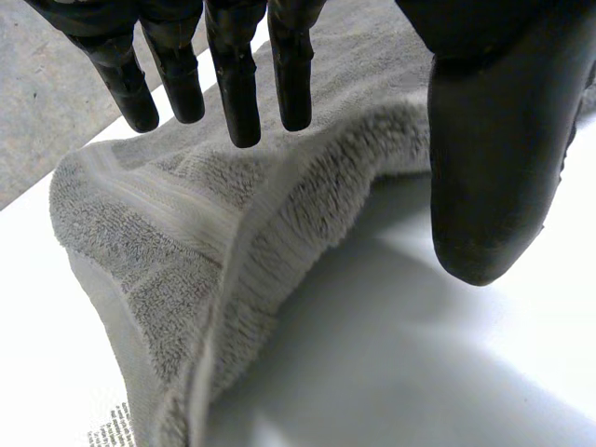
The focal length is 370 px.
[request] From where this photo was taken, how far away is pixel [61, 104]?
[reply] 602 mm
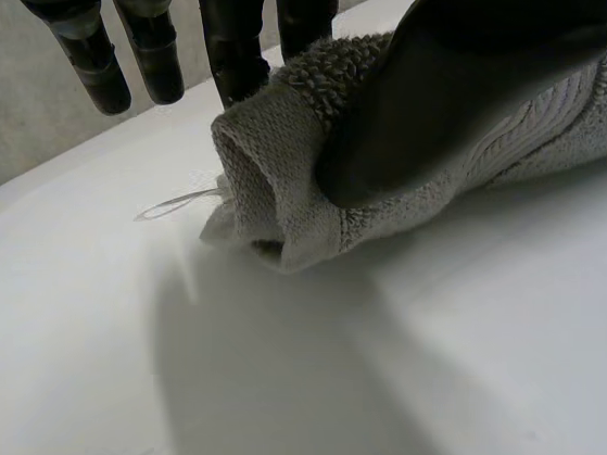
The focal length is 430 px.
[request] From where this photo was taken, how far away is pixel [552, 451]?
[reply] 112 mm
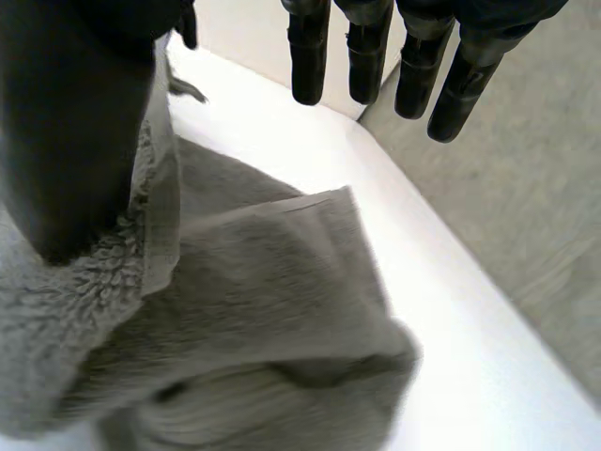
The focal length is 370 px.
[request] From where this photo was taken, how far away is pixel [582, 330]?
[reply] 506 mm
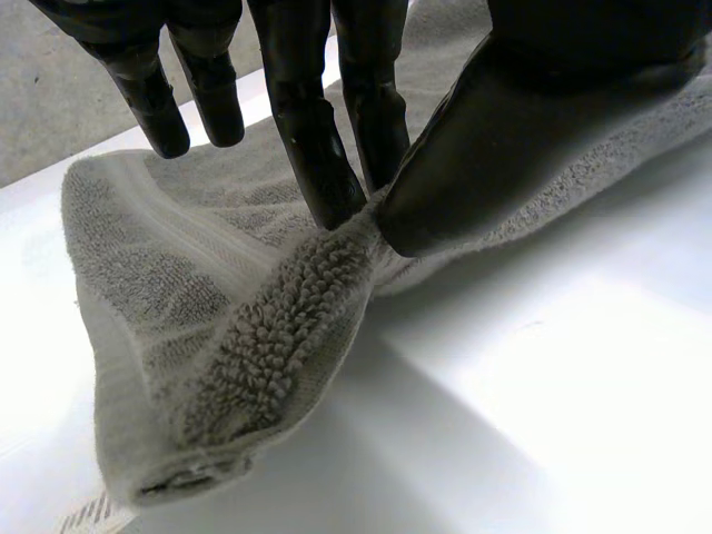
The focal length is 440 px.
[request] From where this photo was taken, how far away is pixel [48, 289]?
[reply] 306 mm
